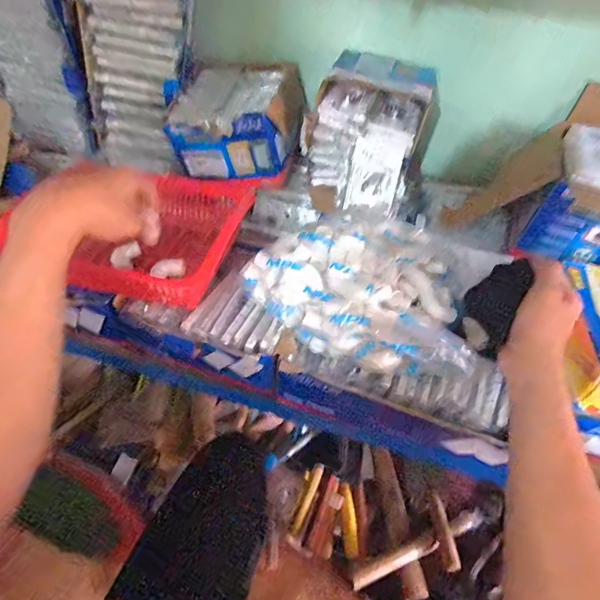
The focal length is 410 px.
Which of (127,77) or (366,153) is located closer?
(366,153)

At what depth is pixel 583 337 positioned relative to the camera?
1.424 ft

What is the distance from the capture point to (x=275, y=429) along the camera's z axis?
0.940 metres

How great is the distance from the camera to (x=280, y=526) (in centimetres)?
86.0

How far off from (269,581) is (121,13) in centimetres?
113.1

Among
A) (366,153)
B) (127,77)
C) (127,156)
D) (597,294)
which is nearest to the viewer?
(597,294)

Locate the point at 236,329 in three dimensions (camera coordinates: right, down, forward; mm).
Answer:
(-77, 36, 489)

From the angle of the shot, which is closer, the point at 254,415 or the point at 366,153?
the point at 366,153

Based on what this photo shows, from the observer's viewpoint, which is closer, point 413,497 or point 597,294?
point 597,294

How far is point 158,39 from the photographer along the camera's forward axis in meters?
0.604

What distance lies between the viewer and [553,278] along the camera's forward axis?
435mm

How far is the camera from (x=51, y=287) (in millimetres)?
366

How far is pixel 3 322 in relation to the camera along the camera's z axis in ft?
1.148

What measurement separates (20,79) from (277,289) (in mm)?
576

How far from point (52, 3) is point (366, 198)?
517mm

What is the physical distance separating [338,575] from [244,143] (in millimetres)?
992

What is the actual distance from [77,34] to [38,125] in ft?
0.640

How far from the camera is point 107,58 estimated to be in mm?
628

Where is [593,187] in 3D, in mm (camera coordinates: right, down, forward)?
(347, -133, 480)

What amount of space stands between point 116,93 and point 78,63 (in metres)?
0.064

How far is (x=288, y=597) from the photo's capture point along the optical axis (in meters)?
0.934

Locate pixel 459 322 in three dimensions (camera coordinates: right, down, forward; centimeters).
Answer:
(18.4, 2.5, 46.8)

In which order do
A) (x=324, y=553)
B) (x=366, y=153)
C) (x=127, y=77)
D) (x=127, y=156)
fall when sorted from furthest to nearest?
(x=324, y=553) → (x=127, y=156) → (x=127, y=77) → (x=366, y=153)
